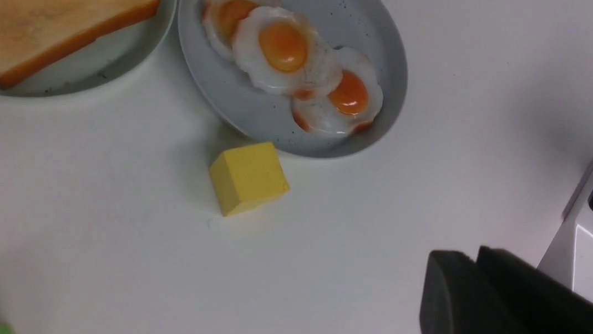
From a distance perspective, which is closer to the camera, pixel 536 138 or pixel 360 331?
pixel 360 331

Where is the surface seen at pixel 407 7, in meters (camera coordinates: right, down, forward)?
(0.102, -0.147, 0.465)

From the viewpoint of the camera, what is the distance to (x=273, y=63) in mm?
357

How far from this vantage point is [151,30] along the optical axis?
1.115 ft

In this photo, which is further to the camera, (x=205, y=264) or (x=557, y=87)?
(x=557, y=87)

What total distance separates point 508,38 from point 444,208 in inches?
8.50

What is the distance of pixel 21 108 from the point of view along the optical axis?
295 mm

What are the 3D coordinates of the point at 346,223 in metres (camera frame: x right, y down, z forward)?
(0.036, 0.041, 0.364)

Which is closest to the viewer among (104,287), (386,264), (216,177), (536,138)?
(104,287)

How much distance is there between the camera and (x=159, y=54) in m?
0.344

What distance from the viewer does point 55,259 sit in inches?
10.91

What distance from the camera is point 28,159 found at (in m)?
0.288

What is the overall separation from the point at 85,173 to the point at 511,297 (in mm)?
263

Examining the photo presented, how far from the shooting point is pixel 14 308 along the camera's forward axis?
262mm

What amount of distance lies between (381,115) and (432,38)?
118 mm

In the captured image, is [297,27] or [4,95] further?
[297,27]

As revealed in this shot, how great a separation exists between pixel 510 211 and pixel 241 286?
25.0 cm

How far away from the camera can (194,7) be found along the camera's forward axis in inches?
14.11

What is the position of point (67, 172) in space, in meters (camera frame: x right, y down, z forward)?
(-0.136, 0.003, 0.294)

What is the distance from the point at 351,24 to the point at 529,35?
0.726 ft

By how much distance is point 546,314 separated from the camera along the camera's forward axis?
0.093 metres

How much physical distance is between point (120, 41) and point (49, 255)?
0.145 meters

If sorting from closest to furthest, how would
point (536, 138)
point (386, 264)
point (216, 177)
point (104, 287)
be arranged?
point (104, 287) < point (216, 177) < point (386, 264) < point (536, 138)
